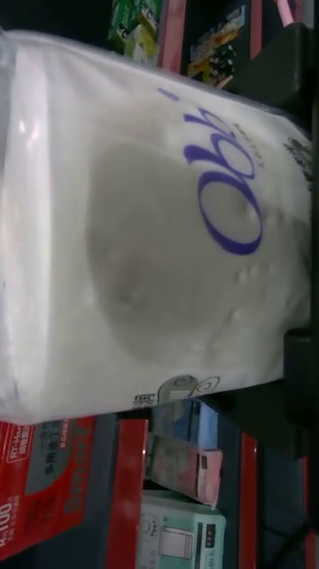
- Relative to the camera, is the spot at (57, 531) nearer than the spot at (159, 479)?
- yes
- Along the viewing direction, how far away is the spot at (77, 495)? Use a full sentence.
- Seen from the camera, the spot at (77, 495) lies at a depth of 38 centimetres.
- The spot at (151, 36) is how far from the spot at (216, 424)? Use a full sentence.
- The real-world distance between the spot at (216, 424) and the spot at (151, 36) is approximately 82 centimetres.
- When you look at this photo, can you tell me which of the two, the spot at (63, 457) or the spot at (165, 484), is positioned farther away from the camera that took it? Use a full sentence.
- Of the two, the spot at (63, 457) and the spot at (165, 484), the farther is the spot at (165, 484).
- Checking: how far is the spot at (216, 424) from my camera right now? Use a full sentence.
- From the lens, the spot at (216, 424) is about 72 centimetres away.
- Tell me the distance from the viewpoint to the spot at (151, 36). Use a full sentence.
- In this image, the depth of the spot at (151, 36) is roughly 52 centimetres.
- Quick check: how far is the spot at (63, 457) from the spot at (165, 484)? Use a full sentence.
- Going straight from the spot at (63, 457) to the spot at (165, 484) covers 47 centimetres.
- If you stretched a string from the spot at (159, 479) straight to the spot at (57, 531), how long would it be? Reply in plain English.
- Straight-line distance, the spot at (159, 479) to the spot at (57, 531): 45 centimetres.
